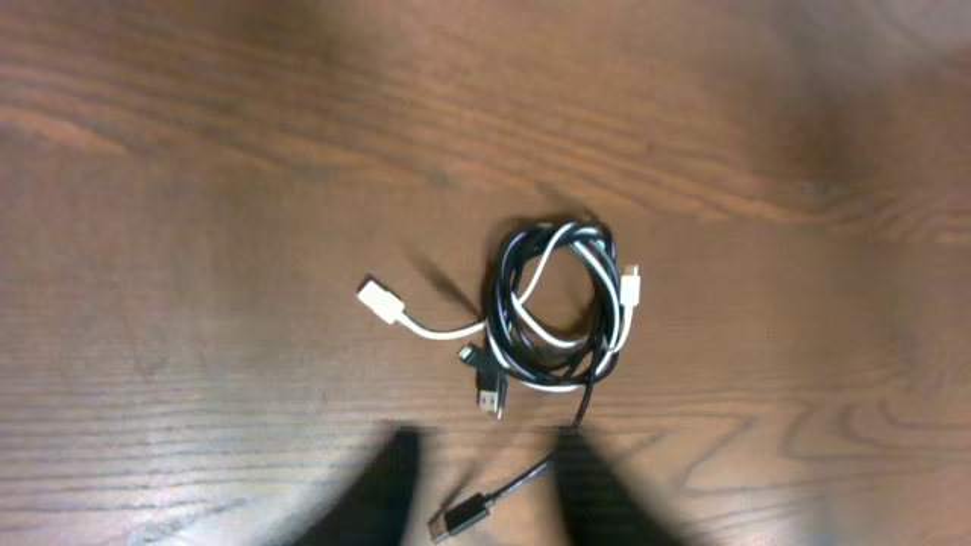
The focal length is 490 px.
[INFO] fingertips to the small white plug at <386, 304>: 0.216 metres
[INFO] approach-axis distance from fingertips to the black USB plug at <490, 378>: 0.188 metres
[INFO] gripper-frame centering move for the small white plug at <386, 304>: left 0.063 metres, down 0.077 metres
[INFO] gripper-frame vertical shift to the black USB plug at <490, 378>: down 0.130 metres
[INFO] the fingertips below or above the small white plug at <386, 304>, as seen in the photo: below
